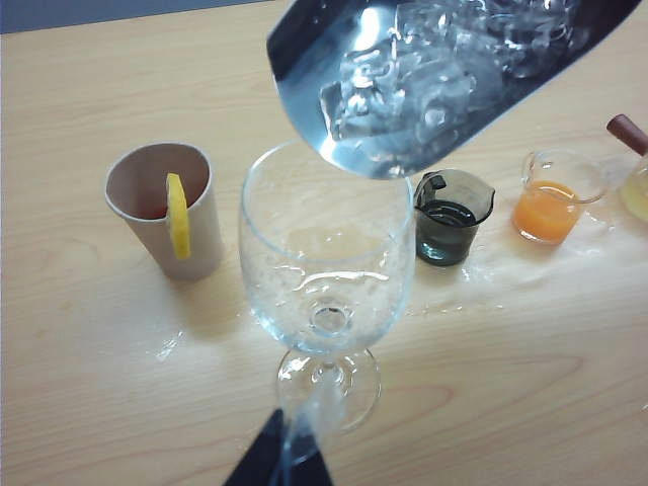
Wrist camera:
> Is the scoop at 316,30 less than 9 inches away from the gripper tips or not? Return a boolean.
true
